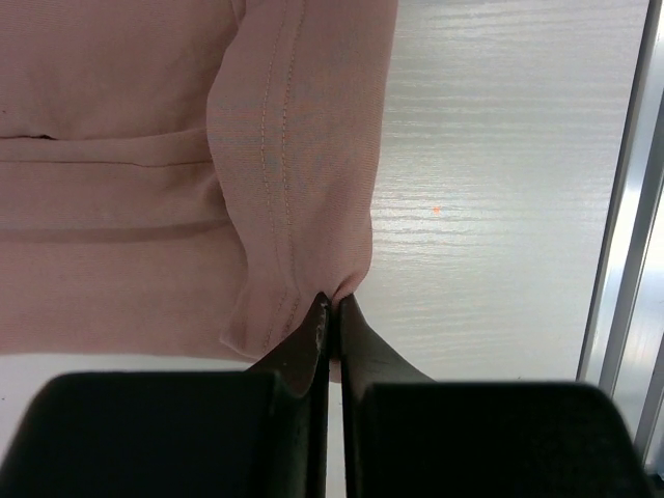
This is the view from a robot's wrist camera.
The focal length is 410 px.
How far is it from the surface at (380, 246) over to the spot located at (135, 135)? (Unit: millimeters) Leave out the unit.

111

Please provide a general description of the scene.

A dusty-pink piece of fabric with visible stitching lies on a pale surface with a faint grain. The dark jaws of a gripper reach in from the bottom of the view and meet at the edge of the fabric. A shiny metallic strip runs along the right side.

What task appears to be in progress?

Handling or folding fabric.

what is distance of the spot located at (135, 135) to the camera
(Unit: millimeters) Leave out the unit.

157

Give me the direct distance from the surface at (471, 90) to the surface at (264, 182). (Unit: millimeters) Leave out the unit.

95

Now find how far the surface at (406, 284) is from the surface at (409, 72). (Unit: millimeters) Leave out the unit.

93

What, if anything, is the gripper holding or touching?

A piece of pink fabric.

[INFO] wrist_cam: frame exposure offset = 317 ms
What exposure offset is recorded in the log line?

317 ms

